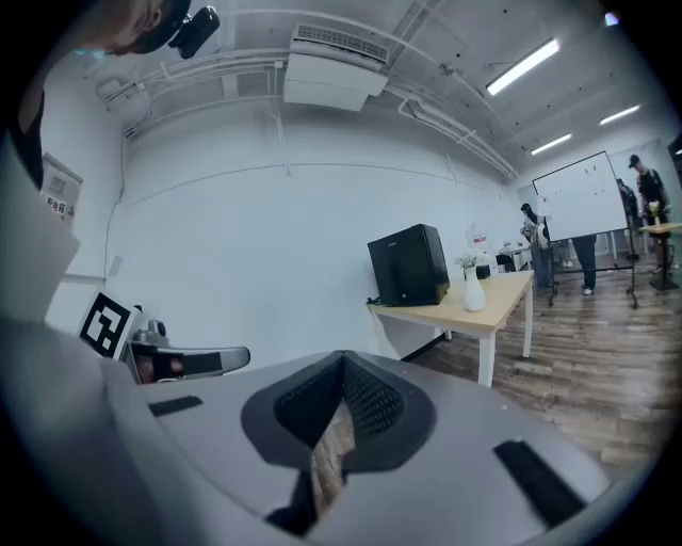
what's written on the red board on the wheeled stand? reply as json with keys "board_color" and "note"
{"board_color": "white", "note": "the board on the wheeled stand is white, not red, and any marks on it are too small to read"}
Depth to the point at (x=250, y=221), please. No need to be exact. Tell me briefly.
About 116 centimeters.
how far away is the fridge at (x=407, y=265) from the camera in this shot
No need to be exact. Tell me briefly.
97 centimeters.
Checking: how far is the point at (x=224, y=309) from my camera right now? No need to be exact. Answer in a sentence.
That's 104 centimeters.
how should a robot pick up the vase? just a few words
grip gently, keep it upright
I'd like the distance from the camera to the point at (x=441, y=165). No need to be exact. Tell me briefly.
216 centimeters from the camera.
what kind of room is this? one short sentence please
it's an indoor workspace with white walls, a wood-look floor and exposed pipes on the ceiling.
